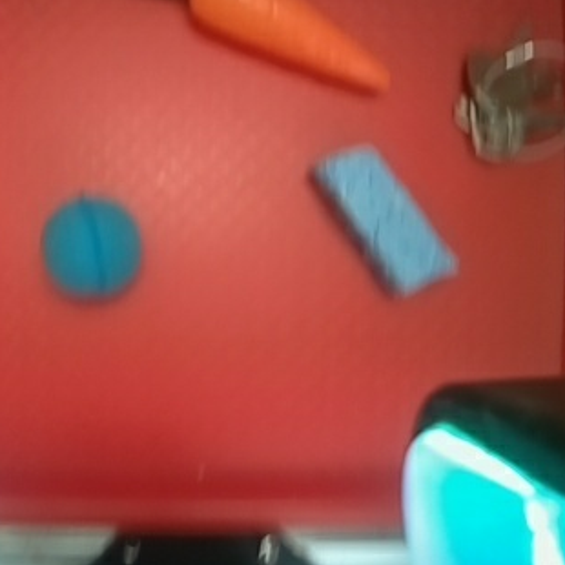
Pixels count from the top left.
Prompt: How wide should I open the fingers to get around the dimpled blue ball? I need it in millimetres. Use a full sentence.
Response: The span of the dimpled blue ball from edge to edge is 38 mm.

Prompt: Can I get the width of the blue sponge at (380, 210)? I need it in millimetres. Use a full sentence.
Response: The estimated width of the blue sponge at (380, 210) is 28 mm.

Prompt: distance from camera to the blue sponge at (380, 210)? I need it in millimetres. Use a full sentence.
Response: The depth of the blue sponge at (380, 210) is 251 mm.

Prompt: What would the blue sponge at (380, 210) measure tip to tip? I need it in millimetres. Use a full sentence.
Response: At its longest, the blue sponge at (380, 210) measures roughly 68 mm.

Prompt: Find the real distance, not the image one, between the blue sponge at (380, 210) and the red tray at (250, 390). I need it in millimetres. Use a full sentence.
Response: The distance of the blue sponge at (380, 210) from the red tray at (250, 390) is about 96 mm.

